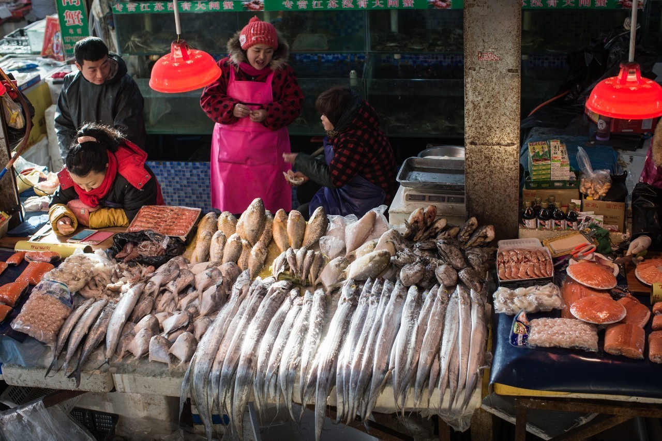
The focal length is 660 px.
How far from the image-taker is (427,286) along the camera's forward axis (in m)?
3.67

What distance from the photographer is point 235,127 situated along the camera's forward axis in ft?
18.5

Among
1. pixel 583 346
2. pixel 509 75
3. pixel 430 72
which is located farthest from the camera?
pixel 430 72

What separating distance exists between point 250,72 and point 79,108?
1.63 m

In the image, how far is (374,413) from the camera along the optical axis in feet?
12.1

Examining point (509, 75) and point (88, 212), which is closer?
point (509, 75)

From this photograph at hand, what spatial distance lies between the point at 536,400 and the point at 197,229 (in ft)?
8.07

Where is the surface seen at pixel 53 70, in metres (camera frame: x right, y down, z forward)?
(-3.52, -1.91, 8.39)

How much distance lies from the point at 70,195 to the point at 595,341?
3.55m

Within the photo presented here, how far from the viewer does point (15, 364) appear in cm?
351

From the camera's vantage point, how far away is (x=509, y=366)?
305 centimetres

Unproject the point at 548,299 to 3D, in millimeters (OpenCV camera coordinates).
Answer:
(1121, 404, 3404)

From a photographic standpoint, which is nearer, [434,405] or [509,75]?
[434,405]

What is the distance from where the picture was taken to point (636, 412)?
3.00 m

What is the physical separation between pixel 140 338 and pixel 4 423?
1.15m

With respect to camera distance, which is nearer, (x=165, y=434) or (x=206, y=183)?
(x=165, y=434)

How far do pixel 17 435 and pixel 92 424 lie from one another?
0.59 m

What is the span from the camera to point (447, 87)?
719 centimetres

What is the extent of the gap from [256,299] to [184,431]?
1.23 metres

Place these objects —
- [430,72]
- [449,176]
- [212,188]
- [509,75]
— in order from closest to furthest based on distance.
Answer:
[509,75], [449,176], [212,188], [430,72]

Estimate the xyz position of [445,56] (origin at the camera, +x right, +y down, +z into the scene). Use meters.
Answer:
(1.30, -1.87, 7.52)

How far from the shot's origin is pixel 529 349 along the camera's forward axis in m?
3.11

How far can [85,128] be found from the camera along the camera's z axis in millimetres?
4449
